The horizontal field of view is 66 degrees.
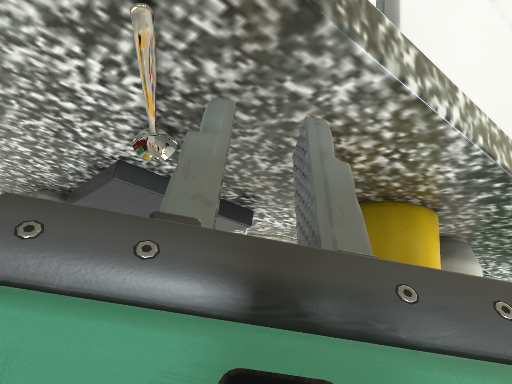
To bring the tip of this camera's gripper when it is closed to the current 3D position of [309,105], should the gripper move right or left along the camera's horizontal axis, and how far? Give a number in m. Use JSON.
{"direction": "right", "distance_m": 0.024}

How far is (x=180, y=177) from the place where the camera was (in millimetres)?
110

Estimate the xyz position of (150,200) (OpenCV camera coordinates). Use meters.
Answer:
(-0.092, 0.007, 0.346)

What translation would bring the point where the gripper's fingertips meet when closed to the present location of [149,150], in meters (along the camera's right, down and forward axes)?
(-0.078, -0.003, 0.112)

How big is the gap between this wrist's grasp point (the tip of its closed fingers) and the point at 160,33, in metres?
0.063

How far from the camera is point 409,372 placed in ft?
0.206

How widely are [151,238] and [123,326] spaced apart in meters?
0.019

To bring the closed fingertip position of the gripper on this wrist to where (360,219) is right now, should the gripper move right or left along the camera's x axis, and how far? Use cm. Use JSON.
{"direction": "right", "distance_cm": 2.6}

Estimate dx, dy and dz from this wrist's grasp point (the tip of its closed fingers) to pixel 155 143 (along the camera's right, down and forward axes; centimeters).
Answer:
(-7.3, -0.7, 10.8)

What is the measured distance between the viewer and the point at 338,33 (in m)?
0.158

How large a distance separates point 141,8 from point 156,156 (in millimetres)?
137

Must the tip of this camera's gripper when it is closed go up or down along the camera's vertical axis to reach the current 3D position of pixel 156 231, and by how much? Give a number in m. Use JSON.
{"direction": "down", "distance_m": 0.033}

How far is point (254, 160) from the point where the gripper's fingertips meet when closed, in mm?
118

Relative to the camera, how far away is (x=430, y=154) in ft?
0.779

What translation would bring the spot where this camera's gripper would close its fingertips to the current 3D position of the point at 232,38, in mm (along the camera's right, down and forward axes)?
(-14, -40, 6)

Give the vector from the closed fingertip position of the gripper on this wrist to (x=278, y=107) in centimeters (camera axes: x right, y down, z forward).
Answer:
(0.8, -2.0, 5.0)

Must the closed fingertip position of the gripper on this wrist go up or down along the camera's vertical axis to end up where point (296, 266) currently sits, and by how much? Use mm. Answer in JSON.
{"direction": "down", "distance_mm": 40}

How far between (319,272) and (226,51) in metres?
0.130

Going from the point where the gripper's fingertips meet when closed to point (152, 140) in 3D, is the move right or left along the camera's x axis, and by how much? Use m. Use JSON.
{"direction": "left", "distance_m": 0.074}

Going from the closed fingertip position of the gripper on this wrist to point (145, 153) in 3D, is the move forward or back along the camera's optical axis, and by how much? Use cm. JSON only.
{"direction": "forward", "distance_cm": 11.1}
